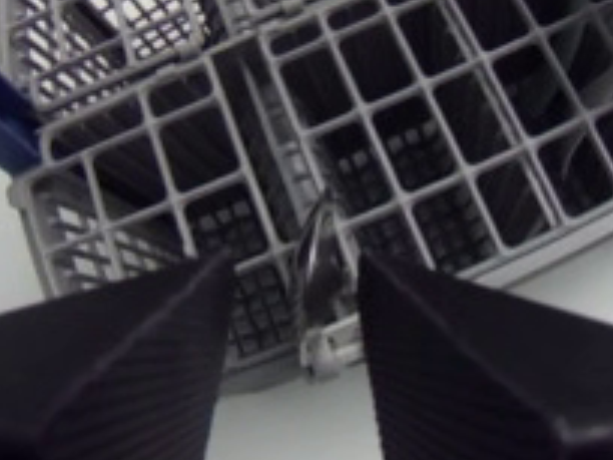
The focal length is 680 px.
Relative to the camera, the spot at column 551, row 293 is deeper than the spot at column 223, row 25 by 9 centimetres.
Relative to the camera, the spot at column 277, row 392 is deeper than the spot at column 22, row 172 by 10 centimetres.
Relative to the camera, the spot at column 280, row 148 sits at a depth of 15 centimetres.
